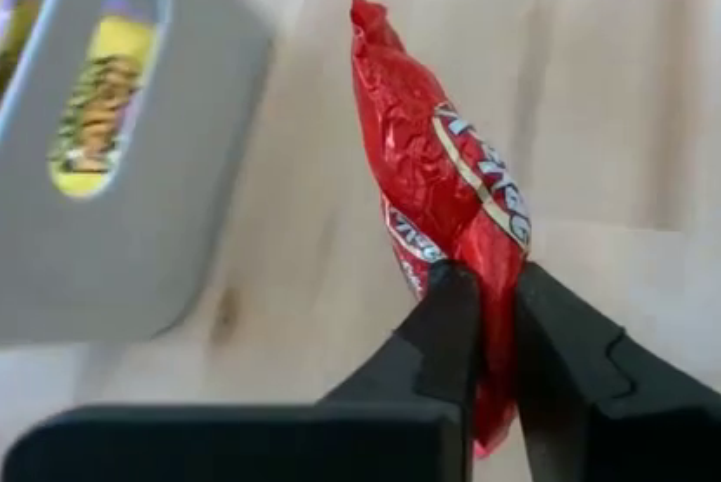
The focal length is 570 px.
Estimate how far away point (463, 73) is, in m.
0.176
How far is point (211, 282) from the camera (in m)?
0.176
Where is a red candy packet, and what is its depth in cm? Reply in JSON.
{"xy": [452, 199], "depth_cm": 10.0}
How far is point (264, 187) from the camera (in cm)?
18.1
